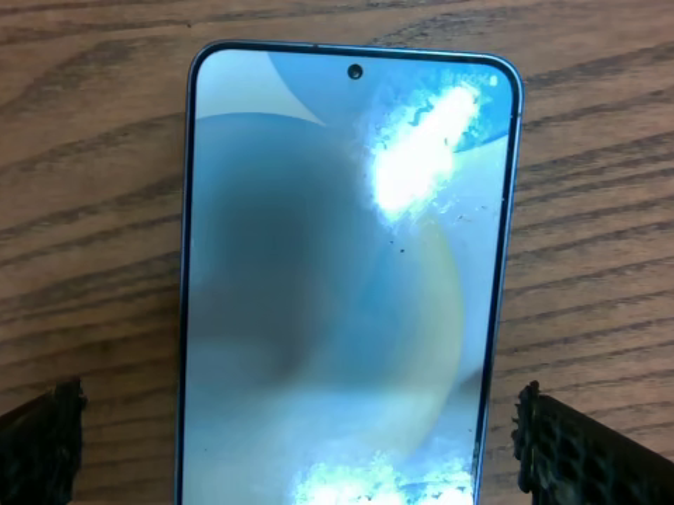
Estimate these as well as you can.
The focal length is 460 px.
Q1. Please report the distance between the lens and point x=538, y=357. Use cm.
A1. Close to 12.2 cm.

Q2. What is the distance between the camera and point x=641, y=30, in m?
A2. 0.115 m, roughly.

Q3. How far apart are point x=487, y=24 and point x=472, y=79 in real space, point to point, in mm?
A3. About 20 mm apart.

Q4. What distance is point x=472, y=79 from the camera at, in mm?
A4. It's 104 mm away.

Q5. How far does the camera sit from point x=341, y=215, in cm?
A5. Estimated at 10.6 cm.

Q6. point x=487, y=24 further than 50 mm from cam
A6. Yes

